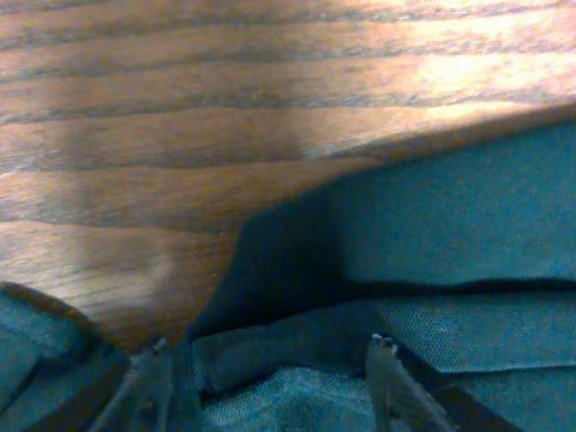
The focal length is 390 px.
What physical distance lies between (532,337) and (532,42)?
0.089 m

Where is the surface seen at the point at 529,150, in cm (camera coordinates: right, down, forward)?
(7.2, -2.0, 12.0)

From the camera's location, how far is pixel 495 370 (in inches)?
4.64

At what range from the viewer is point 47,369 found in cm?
11.1

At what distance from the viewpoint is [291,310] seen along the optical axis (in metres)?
0.117

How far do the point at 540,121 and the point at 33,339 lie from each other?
0.169m

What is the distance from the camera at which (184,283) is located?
0.119 metres

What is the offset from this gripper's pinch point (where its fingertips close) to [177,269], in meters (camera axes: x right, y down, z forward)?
(-0.029, -0.017, 0.023)

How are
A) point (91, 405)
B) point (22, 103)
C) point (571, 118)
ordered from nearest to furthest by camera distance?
point (91, 405) → point (22, 103) → point (571, 118)

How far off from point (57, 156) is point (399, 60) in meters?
0.104

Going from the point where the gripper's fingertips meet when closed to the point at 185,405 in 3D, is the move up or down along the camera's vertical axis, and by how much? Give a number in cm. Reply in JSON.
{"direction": "down", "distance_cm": 1.8}

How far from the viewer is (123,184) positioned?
11.2 centimetres

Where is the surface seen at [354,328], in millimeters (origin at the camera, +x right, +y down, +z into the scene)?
(19, 32, 112)

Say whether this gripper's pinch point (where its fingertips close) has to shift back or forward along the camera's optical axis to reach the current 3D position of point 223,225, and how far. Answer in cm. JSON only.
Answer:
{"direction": "forward", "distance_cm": 2.3}

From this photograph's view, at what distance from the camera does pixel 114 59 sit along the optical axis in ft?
0.350

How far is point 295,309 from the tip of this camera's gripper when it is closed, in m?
0.024

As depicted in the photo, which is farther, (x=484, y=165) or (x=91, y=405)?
(x=484, y=165)

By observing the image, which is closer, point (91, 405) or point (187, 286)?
point (91, 405)

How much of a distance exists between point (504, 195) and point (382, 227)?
38mm

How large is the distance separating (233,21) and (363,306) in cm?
8.9

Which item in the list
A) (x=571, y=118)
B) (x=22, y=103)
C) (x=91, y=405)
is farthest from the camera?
(x=571, y=118)

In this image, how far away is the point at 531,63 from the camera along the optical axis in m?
0.122

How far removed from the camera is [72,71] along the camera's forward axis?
0.106m

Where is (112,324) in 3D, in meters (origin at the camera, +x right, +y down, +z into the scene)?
(-0.055, 0.034, 0.118)

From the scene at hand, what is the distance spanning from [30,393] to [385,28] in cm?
14.9

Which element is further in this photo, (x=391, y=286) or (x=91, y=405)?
(x=391, y=286)

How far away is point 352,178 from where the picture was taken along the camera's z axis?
11.8 centimetres
